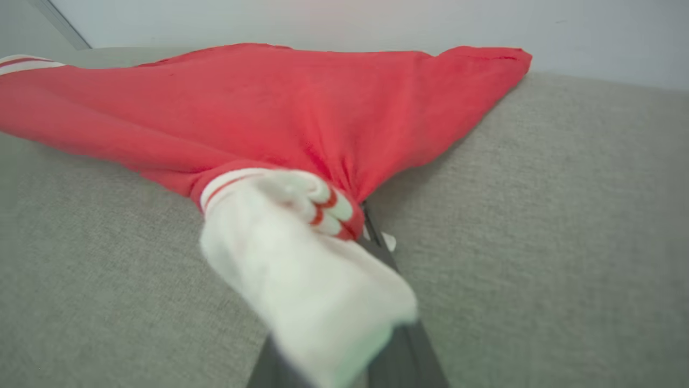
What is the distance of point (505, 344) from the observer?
0.117 metres

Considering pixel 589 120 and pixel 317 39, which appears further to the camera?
pixel 317 39

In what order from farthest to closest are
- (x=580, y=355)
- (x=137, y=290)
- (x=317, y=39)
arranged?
(x=317, y=39)
(x=137, y=290)
(x=580, y=355)

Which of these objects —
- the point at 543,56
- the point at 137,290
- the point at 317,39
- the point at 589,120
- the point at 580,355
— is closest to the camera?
the point at 580,355

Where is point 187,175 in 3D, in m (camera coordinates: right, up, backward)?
(-0.101, 0.010, -0.170)

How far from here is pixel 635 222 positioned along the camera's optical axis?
0.144 metres

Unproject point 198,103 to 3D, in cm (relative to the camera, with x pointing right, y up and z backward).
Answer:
(-11.2, 6.8, -20.2)

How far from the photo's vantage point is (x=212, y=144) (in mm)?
181

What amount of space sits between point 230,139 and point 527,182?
197 mm

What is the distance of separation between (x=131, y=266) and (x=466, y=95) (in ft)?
0.884

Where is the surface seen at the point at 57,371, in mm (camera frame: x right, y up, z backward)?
(-151, -95, -128)

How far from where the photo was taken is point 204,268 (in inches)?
5.89

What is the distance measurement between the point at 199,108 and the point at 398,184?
158mm

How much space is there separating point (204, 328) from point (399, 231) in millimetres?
115

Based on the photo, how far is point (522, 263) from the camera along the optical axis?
136 millimetres

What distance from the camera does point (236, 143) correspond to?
7.05 inches

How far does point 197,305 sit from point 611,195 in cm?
24.9

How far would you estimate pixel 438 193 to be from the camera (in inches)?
6.49

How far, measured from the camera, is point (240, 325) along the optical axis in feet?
0.431

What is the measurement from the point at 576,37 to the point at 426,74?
0.260 meters

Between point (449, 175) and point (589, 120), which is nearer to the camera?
point (449, 175)

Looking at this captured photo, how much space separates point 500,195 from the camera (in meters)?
0.161
